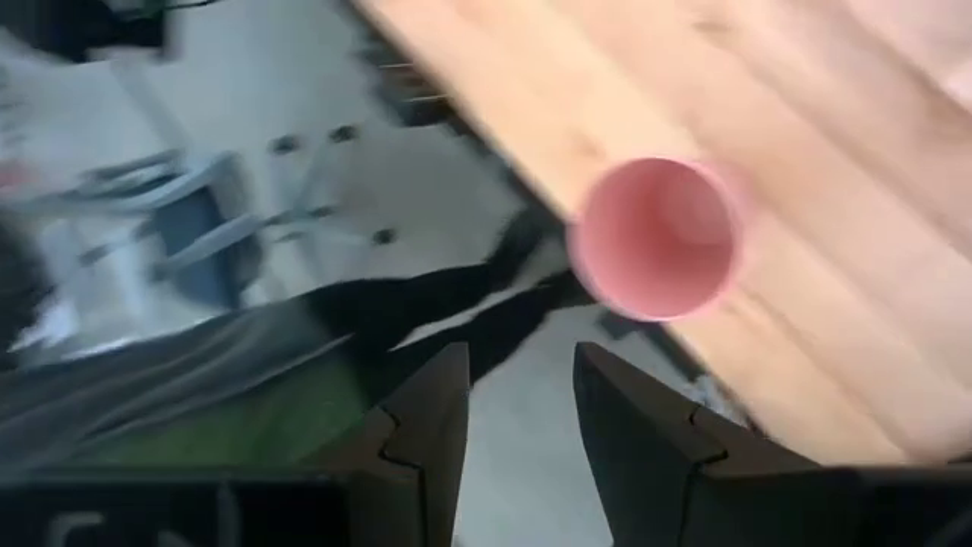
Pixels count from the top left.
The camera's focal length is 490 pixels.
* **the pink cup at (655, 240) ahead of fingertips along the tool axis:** 7.7 in.
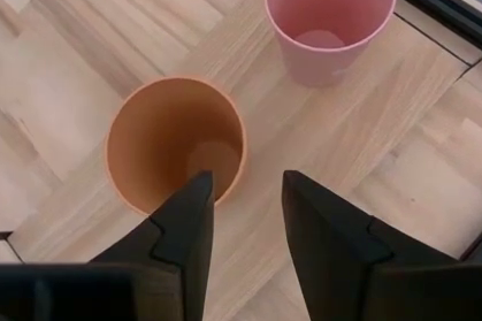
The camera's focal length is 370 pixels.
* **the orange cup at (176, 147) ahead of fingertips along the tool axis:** 7.3 in.
